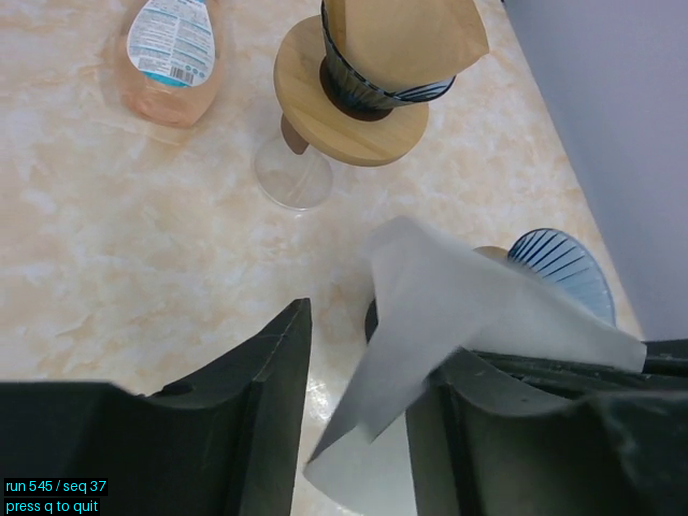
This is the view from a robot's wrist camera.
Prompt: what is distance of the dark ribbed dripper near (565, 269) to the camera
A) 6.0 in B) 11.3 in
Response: B

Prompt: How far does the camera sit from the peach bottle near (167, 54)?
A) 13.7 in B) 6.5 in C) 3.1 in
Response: A

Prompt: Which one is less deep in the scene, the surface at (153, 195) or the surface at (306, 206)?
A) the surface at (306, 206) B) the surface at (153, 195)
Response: B

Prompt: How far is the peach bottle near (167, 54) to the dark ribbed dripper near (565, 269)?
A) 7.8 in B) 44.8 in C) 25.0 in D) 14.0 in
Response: D

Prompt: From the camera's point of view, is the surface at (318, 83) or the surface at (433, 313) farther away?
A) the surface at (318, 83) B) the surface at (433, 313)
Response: A

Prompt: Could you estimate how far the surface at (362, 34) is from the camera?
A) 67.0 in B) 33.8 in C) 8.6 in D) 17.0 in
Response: C

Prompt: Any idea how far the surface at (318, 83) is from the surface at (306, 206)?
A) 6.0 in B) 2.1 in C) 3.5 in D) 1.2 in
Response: A

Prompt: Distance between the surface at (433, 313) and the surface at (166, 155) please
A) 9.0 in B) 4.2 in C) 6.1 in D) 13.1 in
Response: D

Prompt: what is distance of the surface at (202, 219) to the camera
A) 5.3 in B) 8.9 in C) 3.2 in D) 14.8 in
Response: D

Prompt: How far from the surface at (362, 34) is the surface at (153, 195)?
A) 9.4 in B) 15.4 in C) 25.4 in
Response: A

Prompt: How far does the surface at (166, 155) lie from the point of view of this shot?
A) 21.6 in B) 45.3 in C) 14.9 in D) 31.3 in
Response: C

